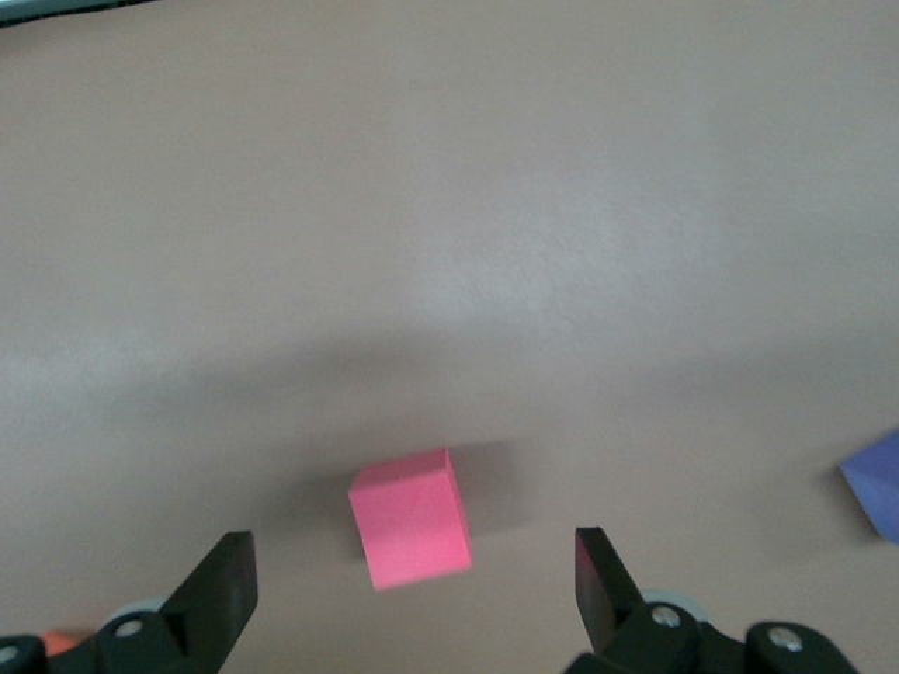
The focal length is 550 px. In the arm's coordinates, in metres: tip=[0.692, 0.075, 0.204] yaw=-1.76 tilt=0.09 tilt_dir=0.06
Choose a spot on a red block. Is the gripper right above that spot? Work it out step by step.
Red block: at (409, 517)
Spot straight below the gripper: (441, 417)
Gap right in the picture ≈ -0.016 m
Gap up in the picture ≈ -0.048 m
Picture right, in the arm's axes = (cos(yaw), sin(yaw)) = (cos(-1.76), sin(-1.76)) = (-0.188, -0.982)
Picture up, in the arm's axes = (-sin(yaw), cos(yaw)) = (0.982, -0.188)
Move = gap right × picture right + gap up × picture up = -0.016 × (-0.188, -0.982) + (-0.048) × (0.982, -0.188) = (-0.044, 0.025) m
Goal = tip + move = (0.692, 0.075) + (-0.044, 0.025) = (0.648, 0.100) m
Length of the move = √((-0.044)² + 0.025²) = 0.051 m
Lined up (within 0.02 m)? 0.051 ≥ 0.02, so no
